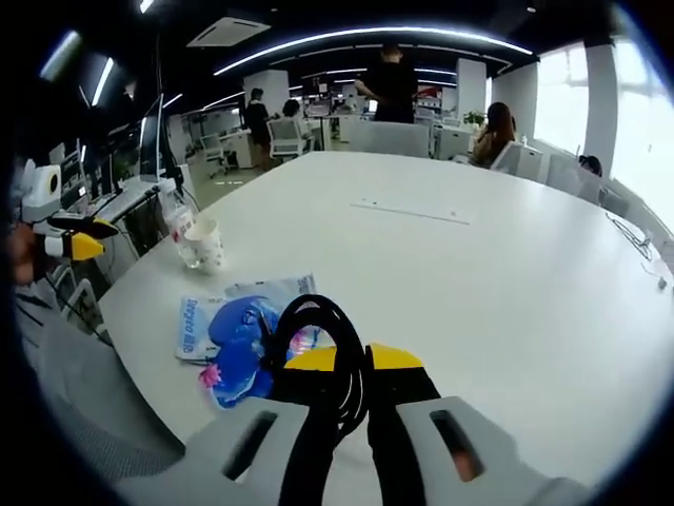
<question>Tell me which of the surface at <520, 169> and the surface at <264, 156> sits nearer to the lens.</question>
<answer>the surface at <520, 169></answer>
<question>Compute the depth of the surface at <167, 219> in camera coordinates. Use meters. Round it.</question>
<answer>0.3 meters, roughly.</answer>
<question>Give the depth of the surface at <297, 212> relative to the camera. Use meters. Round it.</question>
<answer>About 0.5 meters from the camera.</answer>
